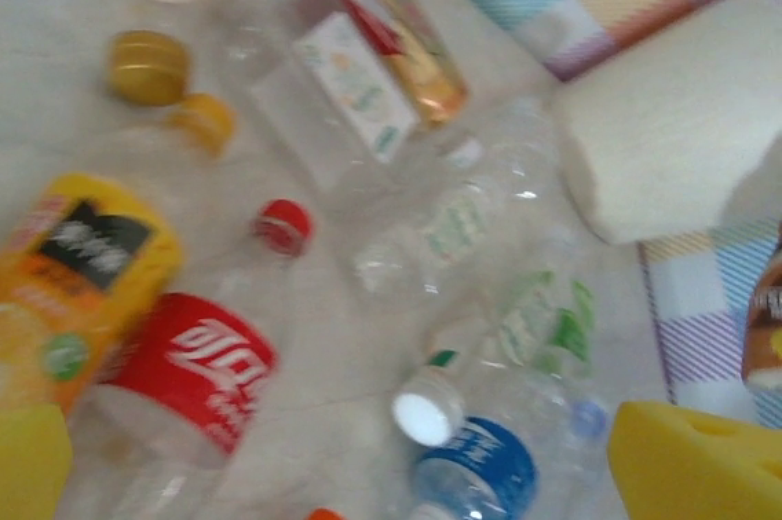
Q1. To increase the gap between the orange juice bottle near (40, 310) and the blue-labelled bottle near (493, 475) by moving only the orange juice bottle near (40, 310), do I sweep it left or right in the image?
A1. Left.

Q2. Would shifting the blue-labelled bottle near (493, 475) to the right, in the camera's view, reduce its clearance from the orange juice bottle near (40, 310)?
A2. No.

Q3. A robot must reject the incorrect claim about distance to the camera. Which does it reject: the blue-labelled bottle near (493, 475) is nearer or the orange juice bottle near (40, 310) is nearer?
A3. The blue-labelled bottle is nearer.

